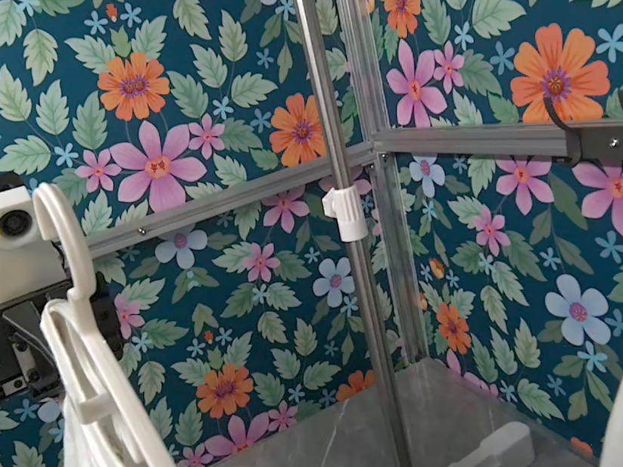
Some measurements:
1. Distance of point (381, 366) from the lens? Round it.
roughly 57 centimeters
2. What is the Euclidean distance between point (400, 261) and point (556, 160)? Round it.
roughly 38 centimeters
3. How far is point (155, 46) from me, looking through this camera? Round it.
roughly 76 centimeters
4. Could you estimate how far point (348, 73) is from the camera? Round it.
roughly 90 centimeters
